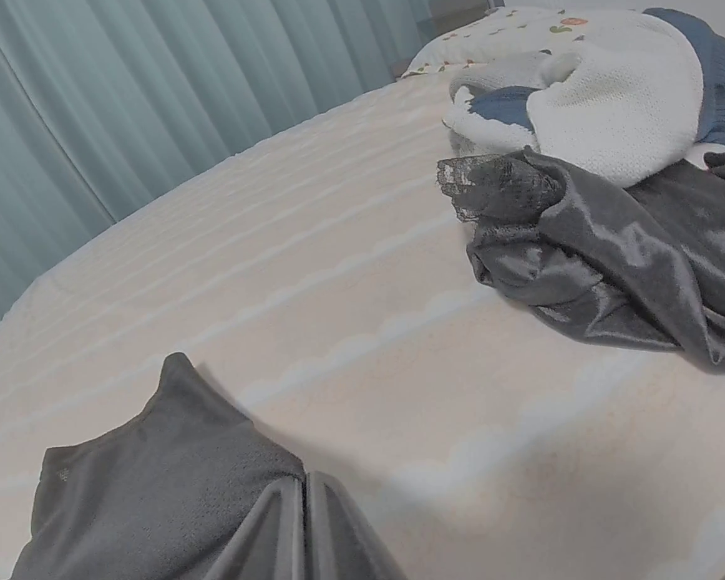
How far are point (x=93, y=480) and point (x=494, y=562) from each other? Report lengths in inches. 7.6
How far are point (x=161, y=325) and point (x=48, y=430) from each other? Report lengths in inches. 5.9
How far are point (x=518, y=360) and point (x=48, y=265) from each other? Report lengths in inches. 73.9
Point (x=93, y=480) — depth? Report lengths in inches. 4.7
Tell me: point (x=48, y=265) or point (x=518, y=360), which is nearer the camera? point (x=518, y=360)
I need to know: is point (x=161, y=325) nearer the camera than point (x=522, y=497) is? No.
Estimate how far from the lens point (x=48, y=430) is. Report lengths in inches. 7.3
